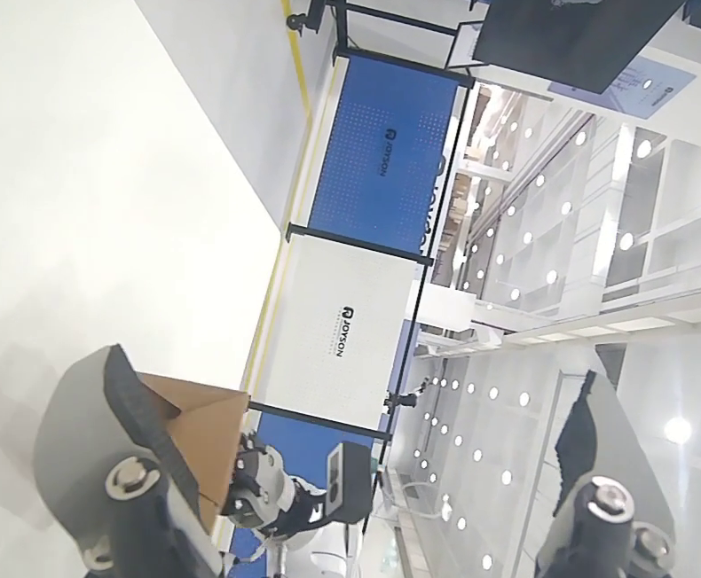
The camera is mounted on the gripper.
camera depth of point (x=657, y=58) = 2637 mm
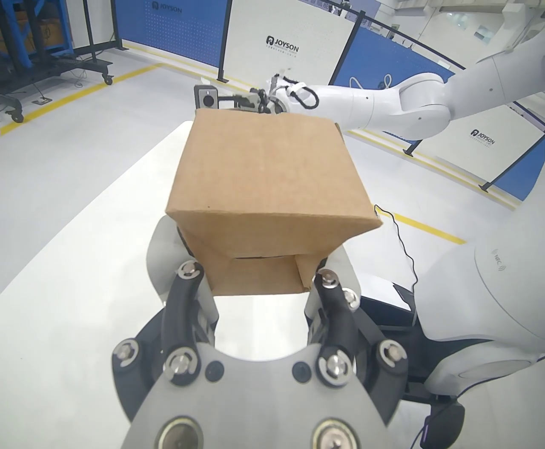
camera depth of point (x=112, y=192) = 438 mm
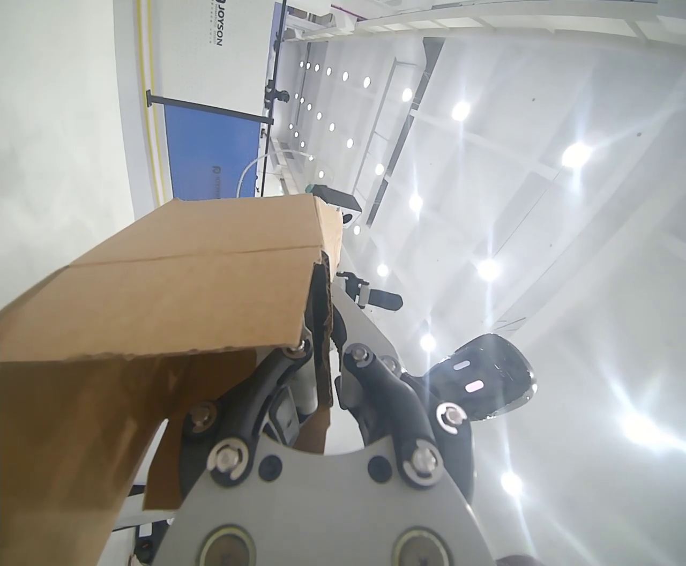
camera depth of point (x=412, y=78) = 5117 mm
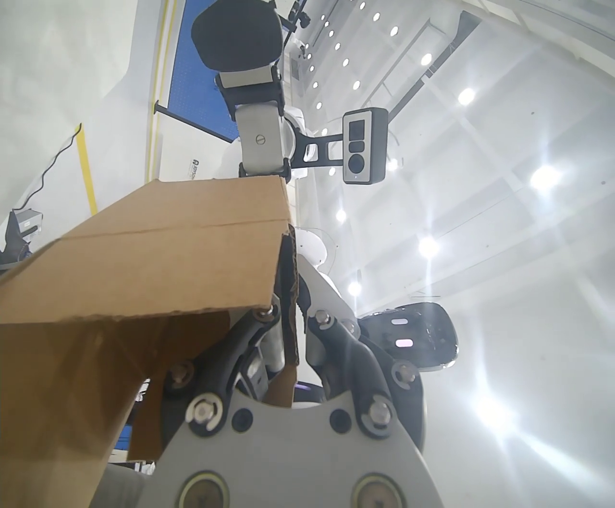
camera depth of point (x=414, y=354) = 522 mm
